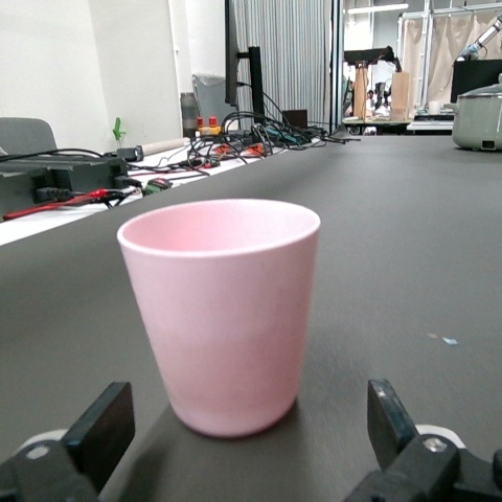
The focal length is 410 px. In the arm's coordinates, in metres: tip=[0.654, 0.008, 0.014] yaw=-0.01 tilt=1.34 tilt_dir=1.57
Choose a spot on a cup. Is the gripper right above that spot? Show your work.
Cup: at (220, 269)
Where the gripper would land: (254, 424)
Error right in the picture ~ -0.004 m
Error up in the picture ~ -0.020 m (measured parallel to the ground, though from here the point appears above the landing spot)
Picture right, in the arm's axes = (cos(yaw), sin(yaw)) = (cos(-0.01), sin(-0.01)) = (1.000, -0.010)
Picture up, in the arm's axes = (-sin(yaw), cos(yaw)) = (0.010, 1.000)
Move = error right * picture right + error up * picture up = -0.004 * (1.000, -0.010) + (-0.020) * (0.010, 1.000) = (-0.004, -0.020) m
New position = tip + move = (0.654, 0.008) + (-0.004, -0.020) = (0.650, -0.012) m
Distance to move = sqrt((-0.004)**2 + (-0.020)**2) = 0.02040 m
Lined up (within 0.02 m)? 0.02040 >= 0.02, so no
